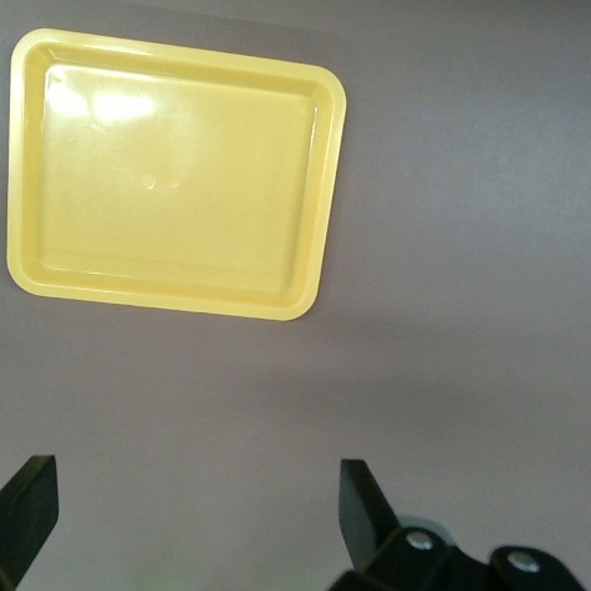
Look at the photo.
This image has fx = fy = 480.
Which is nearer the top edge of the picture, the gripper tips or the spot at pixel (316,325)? the spot at pixel (316,325)
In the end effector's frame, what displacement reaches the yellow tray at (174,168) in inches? left 2.0; up 6.0; forward 14.8
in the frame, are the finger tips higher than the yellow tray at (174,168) no
